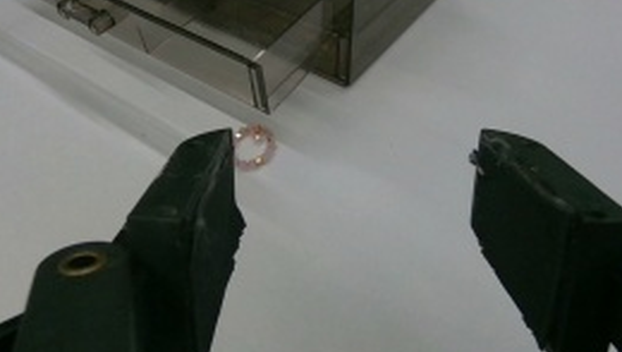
What's the distance from my viewpoint to point [407, 1]? No need to be exact.
=> Its depth is about 0.31 m.
What's the distance from my viewpoint to point [32, 161]? No need to be exact.
=> Its depth is about 0.26 m.
What's the distance from my viewpoint to point [477, 46]? No need to be exact.
=> Its depth is about 0.31 m.
What's the distance from my viewpoint to point [190, 336]? No need to be exact.
=> Its depth is about 0.07 m.
What's the distance from my viewpoint to point [5, 190]? No need to be exact.
=> Its depth is about 0.25 m.
What's the distance from my viewpoint to point [494, 104]? No need to be exact.
=> Its depth is about 0.28 m.
